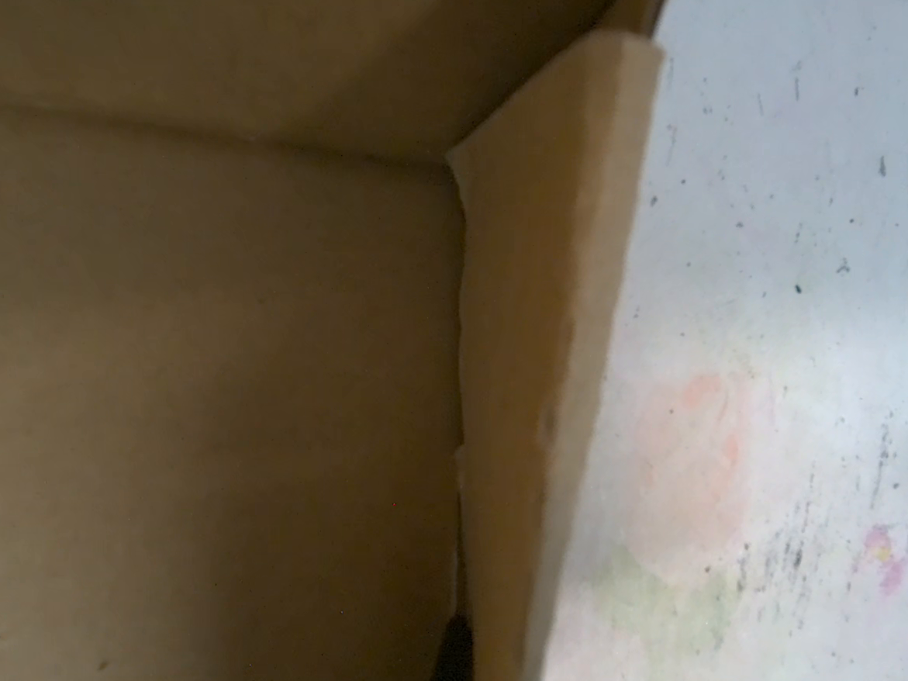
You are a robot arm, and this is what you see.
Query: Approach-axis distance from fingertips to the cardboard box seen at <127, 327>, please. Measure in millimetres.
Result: about 8 millimetres
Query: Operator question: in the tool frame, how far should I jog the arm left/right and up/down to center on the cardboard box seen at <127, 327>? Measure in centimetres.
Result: 5.0 centimetres left, then 5.5 centimetres up
